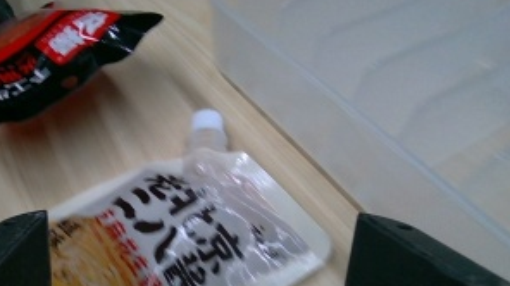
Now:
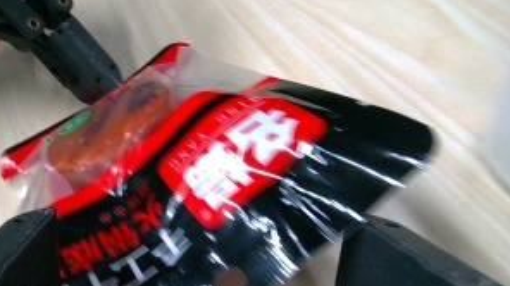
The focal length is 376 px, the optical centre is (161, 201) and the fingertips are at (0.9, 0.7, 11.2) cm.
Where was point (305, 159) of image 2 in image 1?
[110, 30]
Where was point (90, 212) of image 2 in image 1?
out of view
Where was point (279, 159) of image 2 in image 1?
[98, 31]
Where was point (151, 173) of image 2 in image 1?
[31, 47]
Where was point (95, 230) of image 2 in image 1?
out of view
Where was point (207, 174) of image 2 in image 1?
[61, 41]
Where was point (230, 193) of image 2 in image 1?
[73, 48]
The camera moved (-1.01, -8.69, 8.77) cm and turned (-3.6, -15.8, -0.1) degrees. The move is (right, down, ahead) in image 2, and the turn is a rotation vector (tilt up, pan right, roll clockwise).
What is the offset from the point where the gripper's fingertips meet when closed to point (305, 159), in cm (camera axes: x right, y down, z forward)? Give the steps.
Same point in image 1: (110, 30)
Lens distortion: small
With the camera's turn undone = (110, 30) rotated by (3.6, 15.8, 0.1) degrees = (215, 0)
Disparity in y = 0 - 159 = -159 px
Pixels from centre = 0 - 201 = -201 px
Depth = (focal length * move down - pixels from centre * move ahead) / disparity = (376 * (-8.69) - (-201) * 8.77) / (-159) = (-3267.44 - (-1762.77)) / (-159) = -1504.67 / (-159) = 9.5 cm
Right of the camera = (x - centre x) * depth / focal length = (305 - 161) * 9.5 / 376 = 3.6 cm
Down from the camera = (y - centre y) * depth / focal length = (159 - 201) * 9.5 / 376 = -1.1 cm
From the fingertips = (right, down, depth) - fingertips = (3.6, -1.1, 9.5) - (0.9, 0.7, 11.2) = (2.7, -1.8, -1.7) cm
Would closing now pinch that exact spot? no
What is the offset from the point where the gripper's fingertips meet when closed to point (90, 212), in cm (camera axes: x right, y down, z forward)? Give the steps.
Same point in image 1: out of view, so can't triangulate
Depth by eye: about 11.5 cm
Right of the camera = (x - centre x) * depth / focal length = (90 - 161) * 11.5 / 376 = -2.2 cm
Down from the camera = (y - centre y) * depth / focal length = (212 - 201) * 11.5 / 376 = 0.3 cm
From the fingertips = (right, down, depth) - fingertips = (-2.2, 0.3, 11.5) - (0.9, 0.7, 11.2) = (-3.1, -0.4, 0.3) cm
Would closing now pinch that exact spot? maybe
